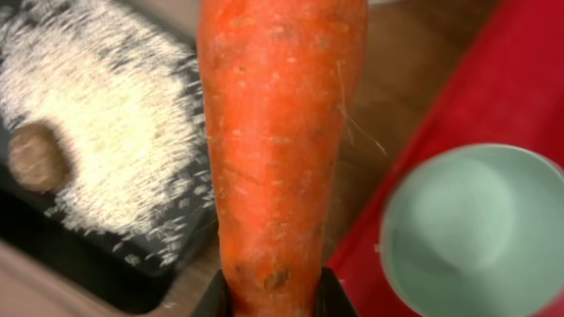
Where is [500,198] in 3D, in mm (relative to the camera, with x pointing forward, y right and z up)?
(238, 157, -29)

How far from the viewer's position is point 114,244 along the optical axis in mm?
257

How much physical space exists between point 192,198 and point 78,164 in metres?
0.091

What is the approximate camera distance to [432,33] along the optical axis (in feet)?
0.766

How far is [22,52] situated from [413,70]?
28.2 cm

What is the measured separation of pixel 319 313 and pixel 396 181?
0.626 feet

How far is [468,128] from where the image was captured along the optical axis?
0.791 ft

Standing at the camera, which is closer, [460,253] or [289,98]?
[289,98]

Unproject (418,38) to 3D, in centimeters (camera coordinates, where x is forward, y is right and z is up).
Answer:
(23.4, 9.5, 8.4)

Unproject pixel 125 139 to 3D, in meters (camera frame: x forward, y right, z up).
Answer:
(0.244, -0.116, 0.014)

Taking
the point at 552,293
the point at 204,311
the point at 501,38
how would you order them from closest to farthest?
1. the point at 204,311
2. the point at 552,293
3. the point at 501,38

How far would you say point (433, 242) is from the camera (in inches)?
9.44

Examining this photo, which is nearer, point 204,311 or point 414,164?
point 204,311

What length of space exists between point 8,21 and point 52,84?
0.052 m

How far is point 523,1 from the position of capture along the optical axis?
229 mm

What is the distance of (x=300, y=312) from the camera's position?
0.249 ft

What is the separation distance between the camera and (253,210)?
0.073 m

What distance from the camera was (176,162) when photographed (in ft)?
0.808

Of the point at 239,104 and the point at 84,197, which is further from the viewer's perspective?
the point at 84,197

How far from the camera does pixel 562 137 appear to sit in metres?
0.240

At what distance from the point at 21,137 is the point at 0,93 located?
38mm

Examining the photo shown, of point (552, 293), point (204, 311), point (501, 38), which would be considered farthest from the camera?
point (501, 38)

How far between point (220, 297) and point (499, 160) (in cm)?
22.4
